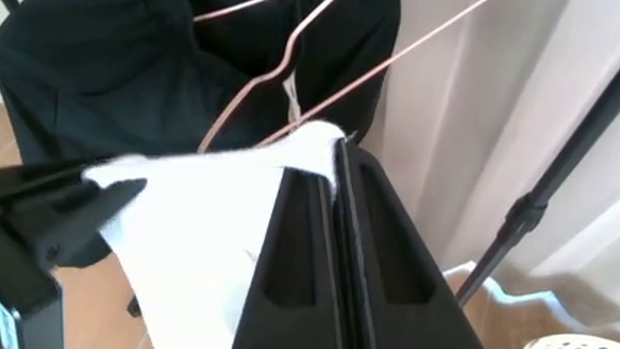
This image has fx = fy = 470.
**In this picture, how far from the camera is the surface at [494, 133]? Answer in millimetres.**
816mm

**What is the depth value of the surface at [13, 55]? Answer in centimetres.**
44.9cm

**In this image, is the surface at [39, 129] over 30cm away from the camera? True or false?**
True

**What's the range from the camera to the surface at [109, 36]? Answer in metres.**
0.450m

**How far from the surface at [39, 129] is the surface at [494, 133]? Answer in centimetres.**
68.6cm

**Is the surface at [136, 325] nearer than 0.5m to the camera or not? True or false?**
False

